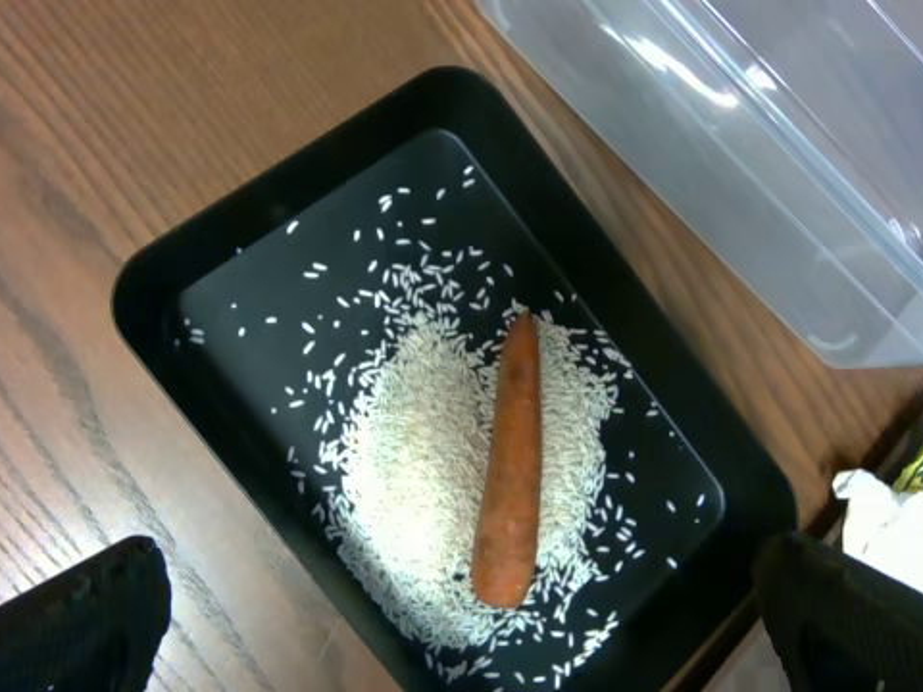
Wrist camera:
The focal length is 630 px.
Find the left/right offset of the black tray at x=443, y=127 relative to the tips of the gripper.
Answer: Left by 0.008 meters.
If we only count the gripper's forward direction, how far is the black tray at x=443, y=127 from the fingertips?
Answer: 0.250 meters.
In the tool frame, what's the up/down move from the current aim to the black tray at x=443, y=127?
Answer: Up by 0.034 meters.
